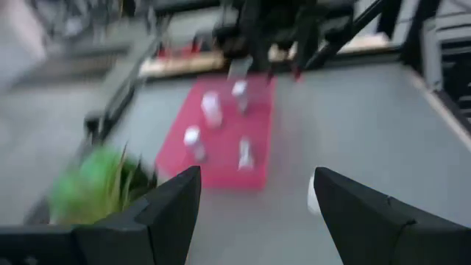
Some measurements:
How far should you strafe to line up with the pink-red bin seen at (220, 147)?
45 millimeters left.
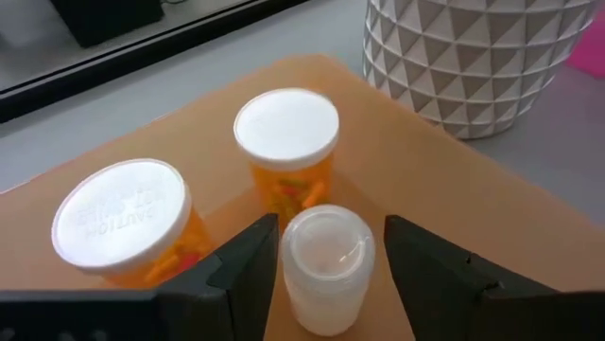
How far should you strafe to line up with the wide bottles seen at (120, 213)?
74 millimeters left.
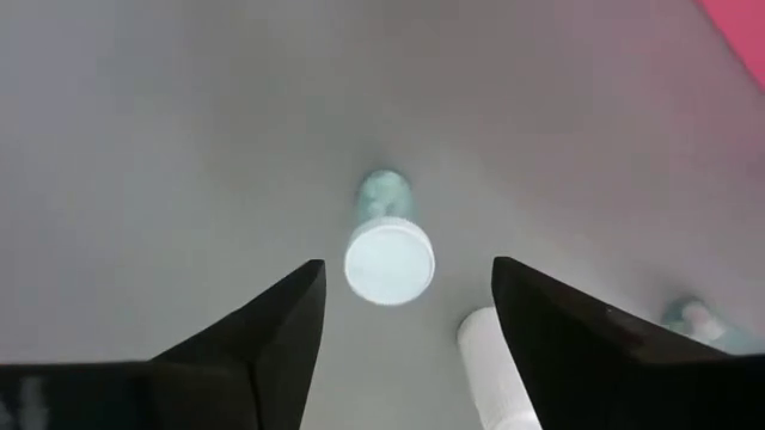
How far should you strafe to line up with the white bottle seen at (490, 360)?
37 millimeters right.
